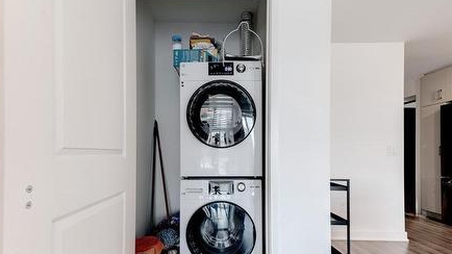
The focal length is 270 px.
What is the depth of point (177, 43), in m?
2.221
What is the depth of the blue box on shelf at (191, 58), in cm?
204.6
